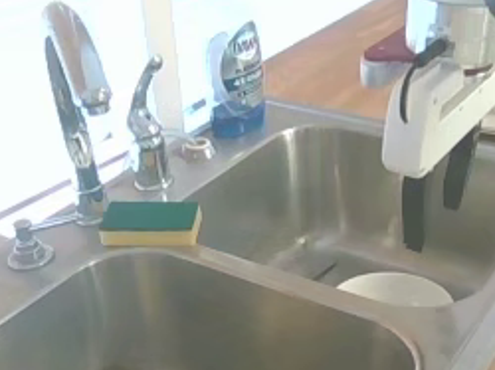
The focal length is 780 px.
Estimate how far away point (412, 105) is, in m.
0.601
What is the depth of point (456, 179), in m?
0.767
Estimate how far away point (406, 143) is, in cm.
61.5
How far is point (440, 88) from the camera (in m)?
0.606
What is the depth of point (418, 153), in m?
0.613
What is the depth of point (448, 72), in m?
0.618
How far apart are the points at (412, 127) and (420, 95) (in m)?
0.025
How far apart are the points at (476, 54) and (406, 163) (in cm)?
10.2
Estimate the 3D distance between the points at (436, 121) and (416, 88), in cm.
3.7
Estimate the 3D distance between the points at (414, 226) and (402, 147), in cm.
11.1
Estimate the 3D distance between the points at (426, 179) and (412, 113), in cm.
8.0
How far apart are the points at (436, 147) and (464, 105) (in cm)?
5.7
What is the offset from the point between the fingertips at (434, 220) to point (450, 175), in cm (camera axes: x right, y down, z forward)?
1.8, -4.5, 1.3
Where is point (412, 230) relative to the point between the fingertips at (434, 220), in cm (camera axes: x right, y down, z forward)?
-2.7, 1.1, -4.2
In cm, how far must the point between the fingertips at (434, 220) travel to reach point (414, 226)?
5.4
